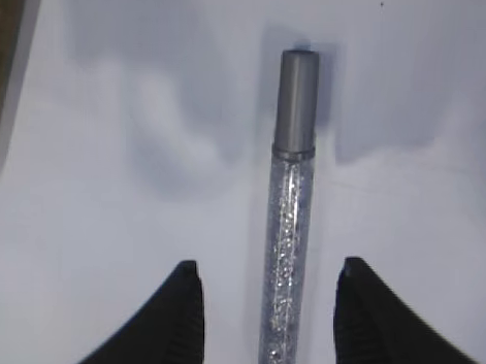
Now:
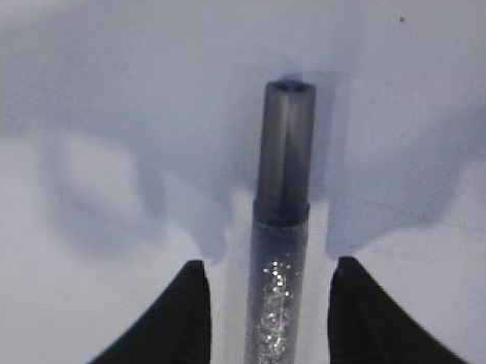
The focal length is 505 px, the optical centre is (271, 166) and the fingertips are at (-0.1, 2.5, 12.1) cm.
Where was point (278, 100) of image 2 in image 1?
[291, 61]
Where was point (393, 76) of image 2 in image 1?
[378, 47]
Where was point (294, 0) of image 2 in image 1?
out of view
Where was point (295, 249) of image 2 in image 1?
[304, 180]
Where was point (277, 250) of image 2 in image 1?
[289, 181]
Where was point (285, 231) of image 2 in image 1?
[296, 166]
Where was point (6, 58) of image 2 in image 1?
[92, 5]
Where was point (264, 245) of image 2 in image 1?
[280, 178]
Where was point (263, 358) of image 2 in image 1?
[279, 273]
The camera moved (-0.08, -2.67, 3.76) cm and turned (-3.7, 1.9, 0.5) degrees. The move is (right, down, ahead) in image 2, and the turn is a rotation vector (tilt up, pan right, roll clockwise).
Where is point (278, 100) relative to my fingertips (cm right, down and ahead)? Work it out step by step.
Match in image 1: (291, 61)
Lens distortion: small
Without the rotation = (291, 61) rotated by (3.7, -1.9, -0.5) degrees = (273, 26)
Shift in y = 26 − 100 = -74 px
Pixels from centre = 26 − 166 = -140 px
Depth = (focal length × move down − pixels from centre × move ahead) / shift = (505 × (-2.67) − (-140) × 3.76) / (-74) = (-1348.35 − (-526.4)) / (-74) = -821.95 / (-74) = 11.1 cm
Right of the camera = (x − centre x) × depth / focal length = (278 − 271) × 11.1 / 505 = 0.2 cm
Down from the camera = (y − centre y) × depth / focal length = (100 − 166) × 11.1 / 505 = -1.5 cm
Offset = (right, down, depth) − fingertips = (0.2, -1.5, 11.1) − (-0.1, 2.5, 12.1) = (0.3, -4.0, -1.0) cm
Between the fingers? no
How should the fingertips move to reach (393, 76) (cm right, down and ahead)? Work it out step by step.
Match in image 1: (378, 47)
Lens distortion: small
Without the rotation = (378, 47) rotated by (3.7, -1.9, -0.5) degrees = (361, 12)
Shift in y = 12 − 76 = -64 px
Pixels from centre = 12 − 166 = -154 px
Depth = (focal length × move down − pixels from centre × move ahead) / shift = (505 × (-2.67) − (-154) × 3.76) / (-64) = (-1348.35 − (-579.04)) / (-64) = -769.31 / (-64) = 12.0 cm
Right of the camera = (x − centre x) × depth / focal length = (393 − 271) × 12.0 / 505 = 2.9 cm
Down from the camera = (y − centre y) × depth / focal length = (76 − 166) × 12.0 / 505 = -2.1 cm
Offset = (right, down, depth) − fingertips = (2.9, -2.1, 12.0) − (-0.1, 2.5, 12.1) = (3.0, -4.6, -0.1) cm
Between the fingers? no
